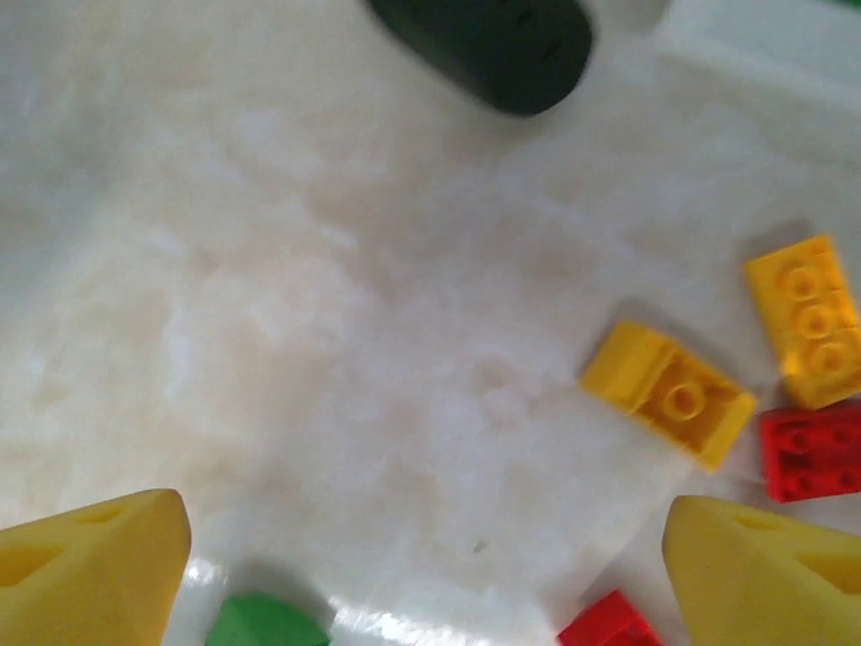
After flipping this image so top swaps with bottom, is the yellow brick at (641, 373) on the left or right?
Right.
A graduated filter darkens the photo progressively toward its top edge. Which of the black computer mouse at (515, 53) or the green studded plastic brick at (252, 619) gets darkened more?
The black computer mouse.
Turn this picture upside down. Is the green studded plastic brick at (252, 619) then on the right or left of the yellow brick at (641, 373)?
Right.
To slide the green studded plastic brick at (252, 619) to the nearest side edge of the photo, which way should it move, left or right?
Left.
